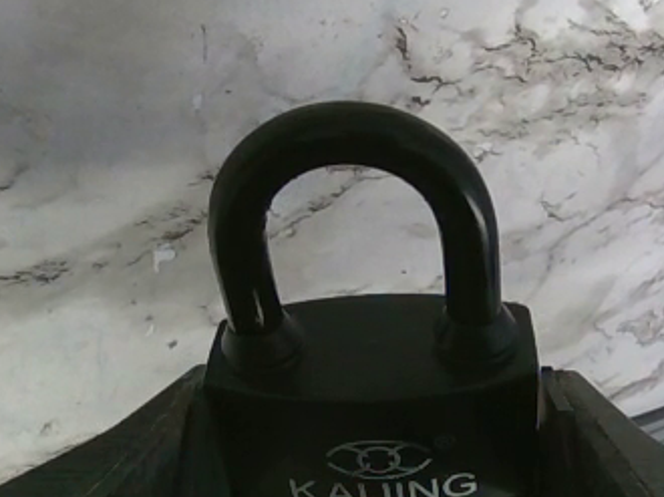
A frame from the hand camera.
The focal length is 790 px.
The z-distance from the camera to the spot at pixel (341, 161) is 106 mm.
The z-distance from the camera to the spot at pixel (500, 216) is 273 mm.
The z-distance from the camera to the spot at pixel (598, 33) is 231 mm.
The z-distance from the camera to the spot at pixel (153, 63) is 165 mm.
The z-distance from the camera to the spot at pixel (113, 23) is 155 mm.
The z-distance from the camera to the spot at pixel (616, 180) is 301 mm.
The picture puts the spot at pixel (322, 489) at a depth of 124 mm.
The Euclidean distance from the spot at pixel (113, 23) to the spot at pixel (500, 216) measures 158 mm.
